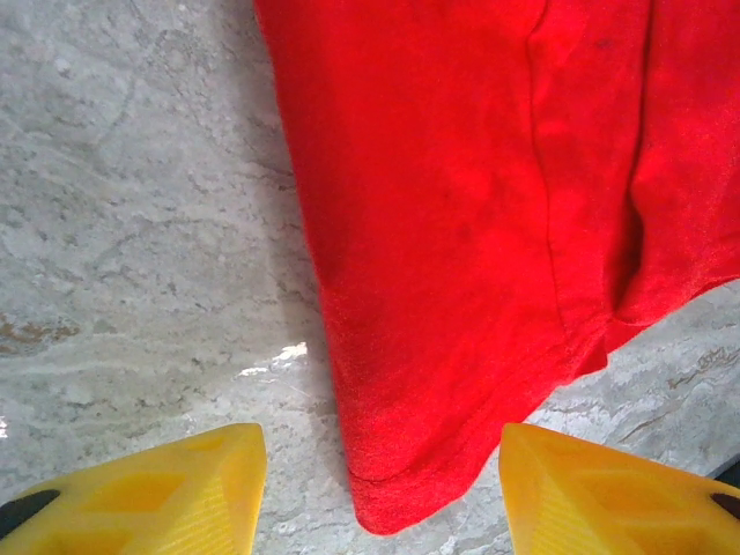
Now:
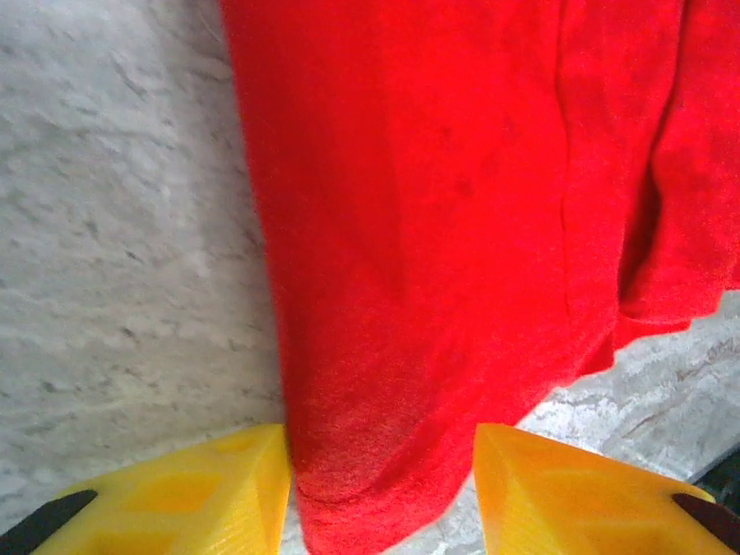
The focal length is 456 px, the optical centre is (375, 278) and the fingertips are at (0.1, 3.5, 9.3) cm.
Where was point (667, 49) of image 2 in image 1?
[628, 103]
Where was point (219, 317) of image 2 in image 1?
[261, 347]
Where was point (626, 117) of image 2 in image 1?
[597, 160]
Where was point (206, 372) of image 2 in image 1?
[252, 390]
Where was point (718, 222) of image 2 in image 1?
[685, 235]
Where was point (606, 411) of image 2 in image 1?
[598, 417]
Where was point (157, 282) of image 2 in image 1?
[216, 324]
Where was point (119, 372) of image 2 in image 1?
[190, 391]
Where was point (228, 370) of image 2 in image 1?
[269, 388]
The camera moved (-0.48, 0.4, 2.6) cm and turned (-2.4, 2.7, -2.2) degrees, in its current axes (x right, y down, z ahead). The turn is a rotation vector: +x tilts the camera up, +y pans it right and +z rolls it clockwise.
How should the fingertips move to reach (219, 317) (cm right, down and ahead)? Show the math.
Match in image 1: (261, 347)
Lens distortion: small, but there's too little parallax to triangulate reliably
Depth by eye ≈ 8.2 cm
Right of the camera = (x − centre x) × depth ÷ focal length = (219 − 375) × 8.2 ÷ 456 = -2.8 cm
Down from the camera = (y − centre y) × depth ÷ focal length = (317 − 278) × 8.2 ÷ 456 = 0.7 cm
Offset = (right, down, depth) − fingertips = (-2.8, 0.7, 8.2) − (0.1, 3.5, 9.3) = (-2.9, -2.8, -1.1) cm
Would the fingertips close on that exact spot? no
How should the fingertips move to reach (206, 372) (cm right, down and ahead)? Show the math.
Match in image 1: (252, 390)
Lens distortion: small
Corrected for the turn = (252, 390) rotated by (2.4, -2.7, 2.2) degrees = (226, 366)
Disparity in x = 226 − 206 = 20 px
Pixels from centre = 226 − 375 = -149 px
Depth = (focal length × move right − pixels from centre × move ahead) ÷ disparity = (456 × (-0.48) − (-149) × 2.6) ÷ 20 = (-218.88 − (-387.4)) ÷ 20 = 168.52 ÷ 20 = 8.4 cm
Right of the camera = (x − centre x) × depth ÷ focal length = (206 − 375) × 8.4 ÷ 456 = -3.1 cm
Down from the camera = (y − centre y) × depth ÷ focal length = (372 − 278) × 8.4 ÷ 456 = 1.7 cm
Offset = (right, down, depth) − fingertips = (-3.1, 1.7, 8.4) − (0.1, 3.5, 9.3) = (-3.2, -1.8, -0.9) cm
Would the fingertips close on that exact spot? no
